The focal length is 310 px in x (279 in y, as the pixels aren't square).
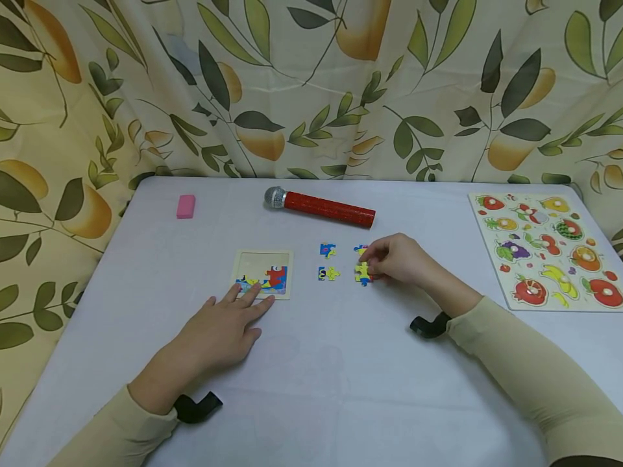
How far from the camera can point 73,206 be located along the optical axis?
51.0cm

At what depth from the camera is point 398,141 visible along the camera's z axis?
2.045ft

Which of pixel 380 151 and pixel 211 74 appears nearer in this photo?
pixel 211 74

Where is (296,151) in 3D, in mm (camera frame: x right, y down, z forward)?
(-30, -190, 651)

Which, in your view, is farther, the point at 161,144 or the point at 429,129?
the point at 161,144

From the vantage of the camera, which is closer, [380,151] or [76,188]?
[76,188]

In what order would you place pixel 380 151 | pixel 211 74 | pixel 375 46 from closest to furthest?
pixel 375 46 → pixel 211 74 → pixel 380 151

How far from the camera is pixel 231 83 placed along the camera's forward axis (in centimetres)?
53.3

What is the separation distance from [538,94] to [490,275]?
0.36 m

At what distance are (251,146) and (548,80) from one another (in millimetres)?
547

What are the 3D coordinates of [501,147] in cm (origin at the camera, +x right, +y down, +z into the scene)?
(39.0, -19.6, 63.0)

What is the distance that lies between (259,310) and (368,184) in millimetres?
397

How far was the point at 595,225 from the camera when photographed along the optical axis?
63.3cm

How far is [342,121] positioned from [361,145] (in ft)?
0.23

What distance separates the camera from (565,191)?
695 millimetres

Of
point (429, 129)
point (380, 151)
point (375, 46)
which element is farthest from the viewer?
point (380, 151)

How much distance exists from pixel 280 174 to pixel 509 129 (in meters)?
0.48

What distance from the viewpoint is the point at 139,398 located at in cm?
36.5

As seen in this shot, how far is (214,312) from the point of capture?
44.6 cm

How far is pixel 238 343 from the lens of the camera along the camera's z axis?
1.422 feet

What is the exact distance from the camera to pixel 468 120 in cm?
58.2

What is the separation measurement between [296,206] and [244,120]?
0.690 ft

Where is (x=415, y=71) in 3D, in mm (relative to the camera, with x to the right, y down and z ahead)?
(173, -297, 510)
